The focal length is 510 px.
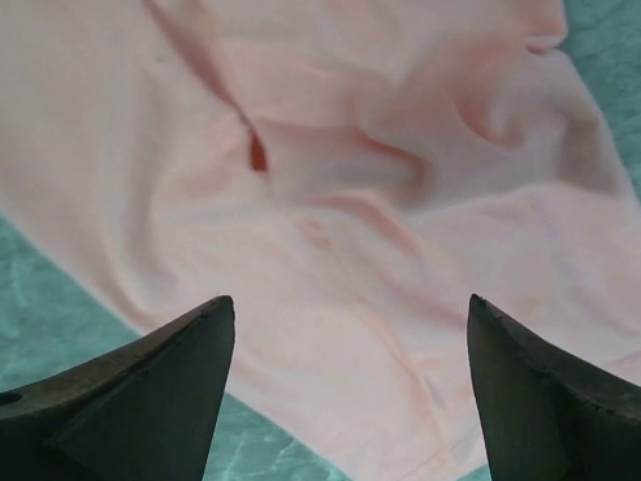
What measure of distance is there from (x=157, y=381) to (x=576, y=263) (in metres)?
0.18

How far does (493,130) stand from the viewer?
7.34 inches

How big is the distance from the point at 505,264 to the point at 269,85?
123mm

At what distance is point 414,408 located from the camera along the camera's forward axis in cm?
27.2

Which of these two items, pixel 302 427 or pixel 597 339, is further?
pixel 302 427

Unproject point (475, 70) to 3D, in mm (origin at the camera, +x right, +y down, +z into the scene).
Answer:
(54, -60, 176)

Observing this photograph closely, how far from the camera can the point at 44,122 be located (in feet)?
0.66

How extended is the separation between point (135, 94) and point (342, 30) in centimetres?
7.8

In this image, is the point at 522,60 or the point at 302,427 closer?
the point at 522,60

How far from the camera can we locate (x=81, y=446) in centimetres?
7.5

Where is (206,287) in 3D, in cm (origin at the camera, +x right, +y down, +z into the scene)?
(-5.1, 2.2, 23.7)

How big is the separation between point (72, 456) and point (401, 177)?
6.04 inches

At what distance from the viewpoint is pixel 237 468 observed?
1.022 feet

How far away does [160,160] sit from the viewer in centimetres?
20.4

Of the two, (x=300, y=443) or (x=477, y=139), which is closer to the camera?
(x=477, y=139)

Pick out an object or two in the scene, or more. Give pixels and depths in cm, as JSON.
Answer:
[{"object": "shirt", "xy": [369, 199], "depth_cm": 20.6}]

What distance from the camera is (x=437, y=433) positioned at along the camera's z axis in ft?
0.92

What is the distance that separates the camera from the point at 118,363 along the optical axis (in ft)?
0.32
